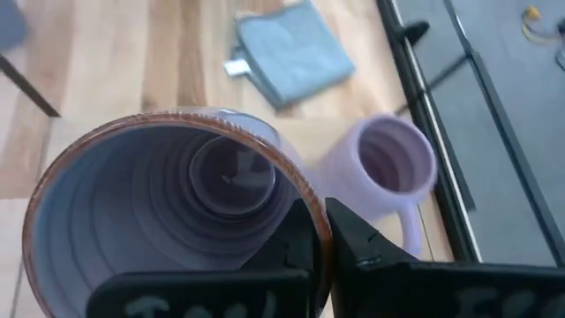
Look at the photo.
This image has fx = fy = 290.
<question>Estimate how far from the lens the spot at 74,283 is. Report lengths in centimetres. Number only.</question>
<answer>9.9</answer>
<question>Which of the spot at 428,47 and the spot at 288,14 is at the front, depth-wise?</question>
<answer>spot at 288,14</answer>
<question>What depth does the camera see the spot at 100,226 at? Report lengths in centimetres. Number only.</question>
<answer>11.3</answer>
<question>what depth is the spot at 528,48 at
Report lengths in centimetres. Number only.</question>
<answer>206.5</answer>
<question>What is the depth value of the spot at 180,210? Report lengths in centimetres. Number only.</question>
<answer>14.4</answer>
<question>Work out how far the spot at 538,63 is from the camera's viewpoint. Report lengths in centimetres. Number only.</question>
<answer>202.4</answer>
